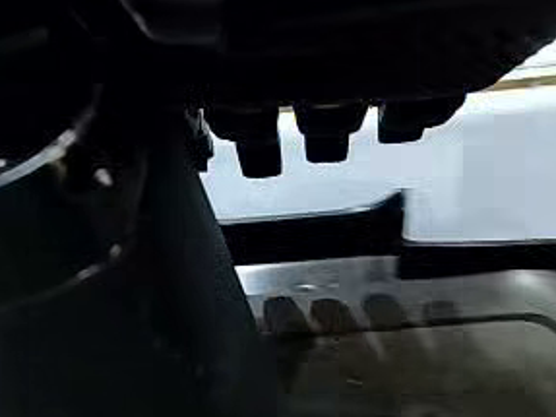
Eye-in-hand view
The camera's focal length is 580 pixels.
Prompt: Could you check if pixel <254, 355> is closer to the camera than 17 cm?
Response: Yes.

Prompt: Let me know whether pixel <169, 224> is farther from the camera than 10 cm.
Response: No.

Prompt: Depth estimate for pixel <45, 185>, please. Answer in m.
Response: 0.055

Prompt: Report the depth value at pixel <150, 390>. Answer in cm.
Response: 6.2

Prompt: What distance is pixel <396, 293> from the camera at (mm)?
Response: 236

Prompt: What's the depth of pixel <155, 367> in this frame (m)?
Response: 0.062

